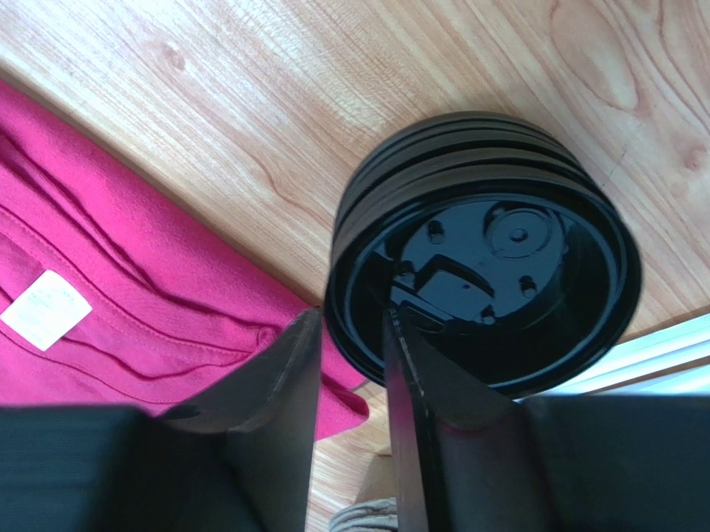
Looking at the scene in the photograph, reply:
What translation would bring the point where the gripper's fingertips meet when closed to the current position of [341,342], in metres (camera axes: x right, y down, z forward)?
(-0.003, 0.008, 0.001)

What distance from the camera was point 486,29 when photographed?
147 mm

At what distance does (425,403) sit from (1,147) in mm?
182

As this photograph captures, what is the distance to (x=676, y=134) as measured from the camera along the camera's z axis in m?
0.161

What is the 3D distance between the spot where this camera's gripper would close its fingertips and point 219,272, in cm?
7.3

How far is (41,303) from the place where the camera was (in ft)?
0.692

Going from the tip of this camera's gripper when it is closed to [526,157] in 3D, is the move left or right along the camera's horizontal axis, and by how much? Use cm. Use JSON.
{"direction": "right", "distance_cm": 4.7}

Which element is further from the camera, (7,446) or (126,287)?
(126,287)

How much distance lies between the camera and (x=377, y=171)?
14.6 centimetres

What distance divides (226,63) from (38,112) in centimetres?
7.3

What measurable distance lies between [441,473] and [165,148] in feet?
0.543

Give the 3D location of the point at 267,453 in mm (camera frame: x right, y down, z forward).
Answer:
(-13, 27, 68)

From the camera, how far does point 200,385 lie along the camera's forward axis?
23.1cm

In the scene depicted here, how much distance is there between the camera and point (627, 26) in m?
0.143

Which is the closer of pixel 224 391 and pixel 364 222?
pixel 224 391

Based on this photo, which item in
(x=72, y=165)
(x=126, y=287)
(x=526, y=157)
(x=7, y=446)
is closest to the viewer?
(x=7, y=446)

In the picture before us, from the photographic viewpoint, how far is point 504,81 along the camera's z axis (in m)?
0.156

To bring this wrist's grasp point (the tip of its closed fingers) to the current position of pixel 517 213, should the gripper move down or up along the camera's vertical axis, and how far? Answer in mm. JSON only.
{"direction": "up", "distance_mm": 31}

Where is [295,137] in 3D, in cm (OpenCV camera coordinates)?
(-2.2, -4.7, 17.4)

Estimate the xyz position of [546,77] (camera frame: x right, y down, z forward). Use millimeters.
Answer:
(62, -61, 154)

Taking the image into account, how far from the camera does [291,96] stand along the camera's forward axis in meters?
0.165

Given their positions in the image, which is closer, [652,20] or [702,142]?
[652,20]

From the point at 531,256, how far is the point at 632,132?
0.201ft

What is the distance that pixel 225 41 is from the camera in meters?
0.156

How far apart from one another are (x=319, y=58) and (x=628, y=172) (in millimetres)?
117

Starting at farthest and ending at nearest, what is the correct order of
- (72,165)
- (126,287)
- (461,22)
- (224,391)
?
(126,287) > (72,165) > (461,22) > (224,391)

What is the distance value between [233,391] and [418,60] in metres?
0.121
